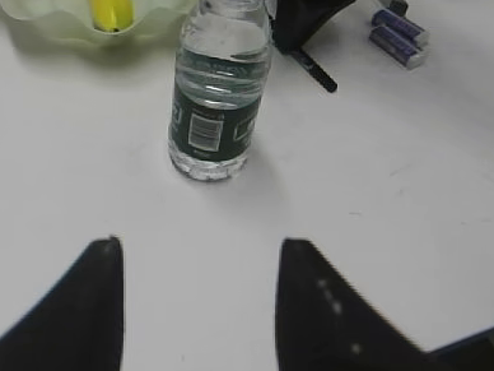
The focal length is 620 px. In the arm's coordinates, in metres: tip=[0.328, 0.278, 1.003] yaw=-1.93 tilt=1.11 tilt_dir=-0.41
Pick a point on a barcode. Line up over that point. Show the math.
Barcode: pixel (204, 131)
Spot straight below the gripper: below the picture
Gap right in the picture ≈ 0.027 m
Gap up in the picture ≈ 0.207 m
Picture right, in the arm's axes = (cos(yaw), sin(yaw)) = (cos(-1.93), sin(-1.93)) = (-0.352, -0.936)
Picture up, in the arm's axes = (-sin(yaw), cos(yaw)) = (0.936, -0.352)
Move = gap right × picture right + gap up × picture up = 0.027 × (-0.352, -0.936) + 0.207 × (0.936, -0.352) = (0.184, -0.098) m
New position = tip + move = (0.328, 0.278) + (0.184, -0.098) = (0.512, 0.180) m
Length of the move = √(0.184² + (-0.098)²) = 0.208 m
Already lined up (within 0.02 m)? 0.208 ≥ 0.02, so no
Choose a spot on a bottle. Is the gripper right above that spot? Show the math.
Bottle: pixel (224, 52)
Spot straight below the gripper: below the picture
Gap right in the picture ≈ 0.031 m
Gap up in the picture ≈ 0.213 m
Picture right, in the arm's axes = (cos(yaw), sin(yaw)) = (cos(-1.93), sin(-1.93)) = (-0.352, -0.936)
Picture up, in the arm's axes = (-sin(yaw), cos(yaw)) = (0.936, -0.352)
Move = gap right × picture right + gap up × picture up = 0.031 × (-0.352, -0.936) + 0.213 × (0.936, -0.352) = (0.188, -0.104) m
New position = tip + move = (0.328, 0.278) + (0.188, -0.104) = (0.516, 0.174) m
Length of the move = √(0.188² + (-0.104)²) = 0.215 m
Lined up (within 0.02 m)? 0.215 ≥ 0.02, so no
